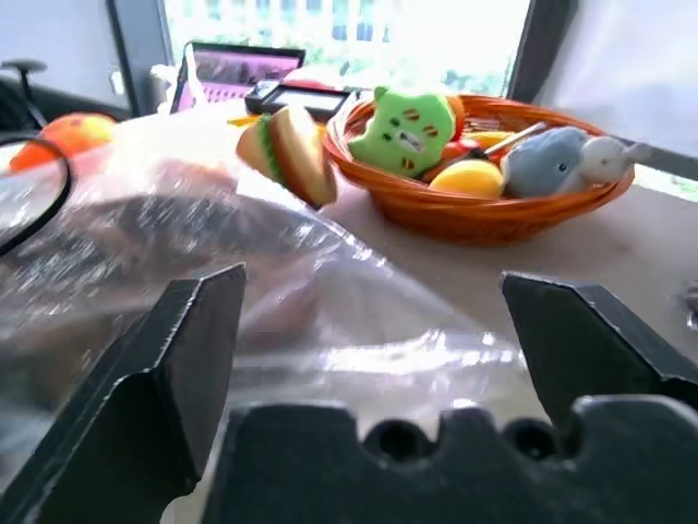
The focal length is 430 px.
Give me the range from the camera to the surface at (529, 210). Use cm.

About 29.4 centimetres

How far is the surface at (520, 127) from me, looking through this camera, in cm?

About 45.1 centimetres

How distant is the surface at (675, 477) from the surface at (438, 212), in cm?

About 27.6 centimetres

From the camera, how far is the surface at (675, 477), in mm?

About 44 millimetres

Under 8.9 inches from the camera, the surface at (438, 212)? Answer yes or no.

No

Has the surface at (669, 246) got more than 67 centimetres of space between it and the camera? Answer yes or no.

No

